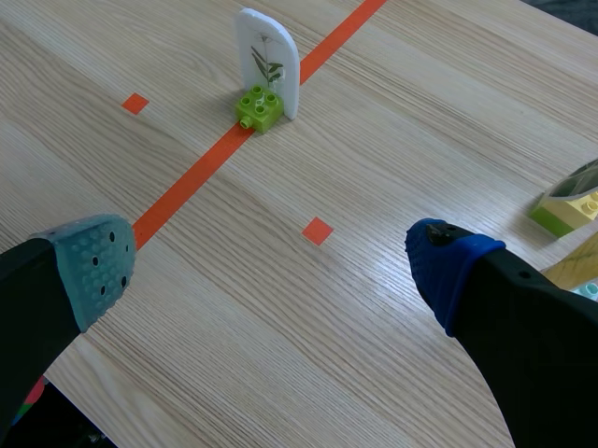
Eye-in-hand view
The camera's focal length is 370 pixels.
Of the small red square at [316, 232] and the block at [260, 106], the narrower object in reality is the small red square.
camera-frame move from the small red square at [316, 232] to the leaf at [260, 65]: 0.05 m to the left, 0.15 m up and 0.00 m back
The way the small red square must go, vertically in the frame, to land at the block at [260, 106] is up.
